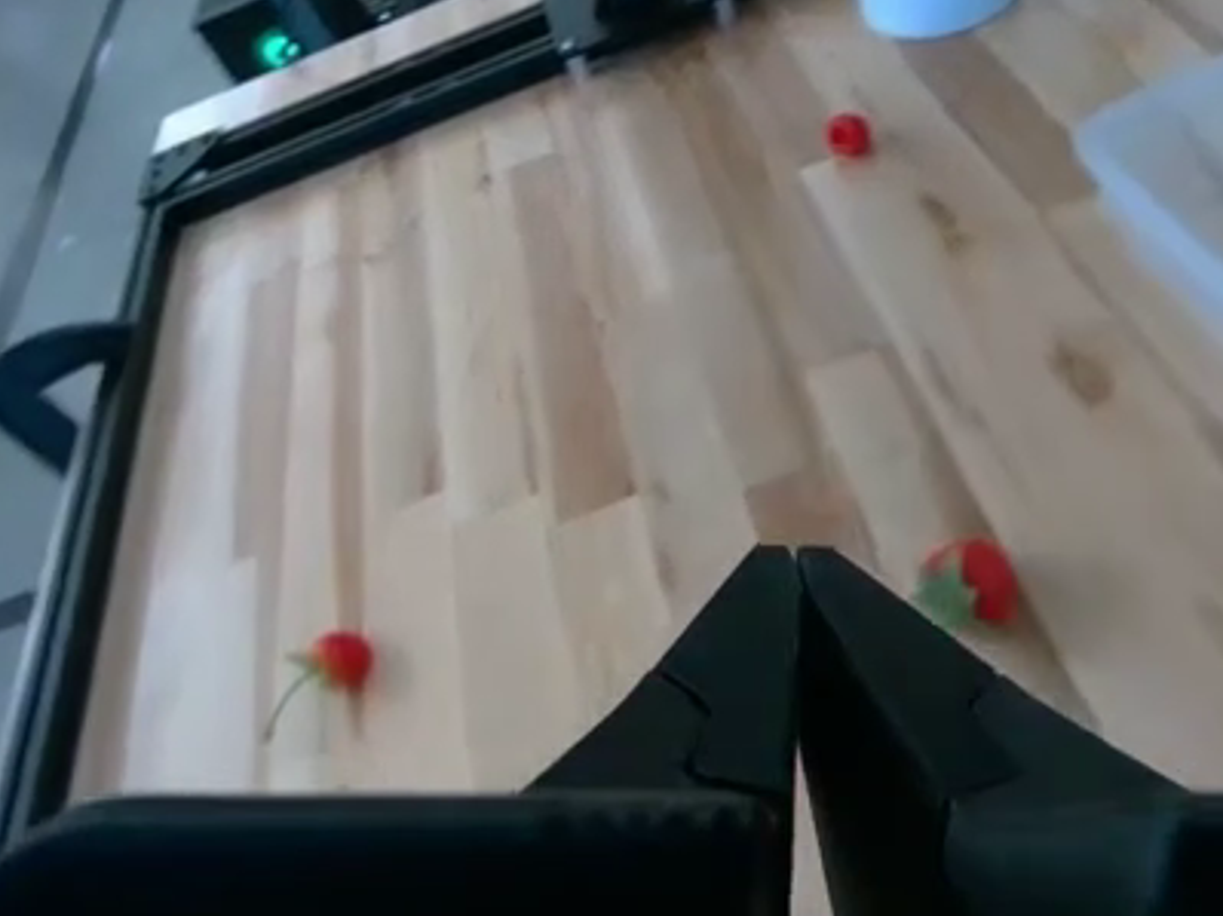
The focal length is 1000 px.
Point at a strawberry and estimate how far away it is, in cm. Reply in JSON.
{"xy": [967, 589], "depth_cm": 35.3}
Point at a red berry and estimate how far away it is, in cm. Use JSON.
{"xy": [850, 139], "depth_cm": 54.4}
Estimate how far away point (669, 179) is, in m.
0.582
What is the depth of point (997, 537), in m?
0.381
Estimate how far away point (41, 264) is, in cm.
250.5
